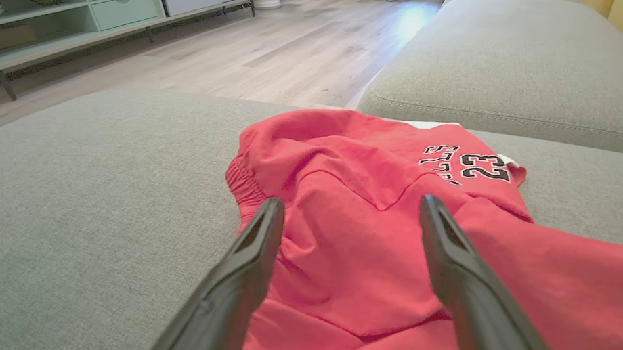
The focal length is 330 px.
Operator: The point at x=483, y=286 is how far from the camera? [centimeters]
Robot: 6.8
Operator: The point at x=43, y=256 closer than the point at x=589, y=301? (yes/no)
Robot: no
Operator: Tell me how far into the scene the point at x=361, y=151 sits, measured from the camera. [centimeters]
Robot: 22.7
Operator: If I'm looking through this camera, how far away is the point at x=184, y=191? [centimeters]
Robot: 28.7
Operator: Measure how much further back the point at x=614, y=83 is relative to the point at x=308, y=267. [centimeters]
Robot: 30.5
